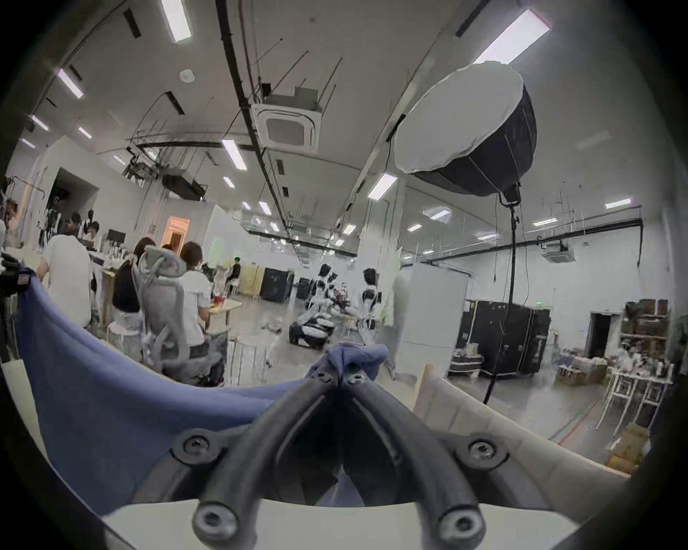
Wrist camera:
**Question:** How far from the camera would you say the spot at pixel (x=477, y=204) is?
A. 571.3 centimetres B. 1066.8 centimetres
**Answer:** A.

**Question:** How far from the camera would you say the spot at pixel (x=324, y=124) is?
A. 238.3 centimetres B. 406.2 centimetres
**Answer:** B.

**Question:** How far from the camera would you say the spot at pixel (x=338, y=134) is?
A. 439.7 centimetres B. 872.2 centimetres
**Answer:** A.

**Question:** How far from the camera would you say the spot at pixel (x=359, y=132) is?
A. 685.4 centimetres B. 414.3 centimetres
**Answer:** B.

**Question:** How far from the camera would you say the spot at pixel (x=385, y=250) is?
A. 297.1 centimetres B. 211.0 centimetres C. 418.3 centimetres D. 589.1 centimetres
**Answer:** D.

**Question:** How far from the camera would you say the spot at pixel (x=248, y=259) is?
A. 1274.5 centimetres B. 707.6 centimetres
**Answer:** B.

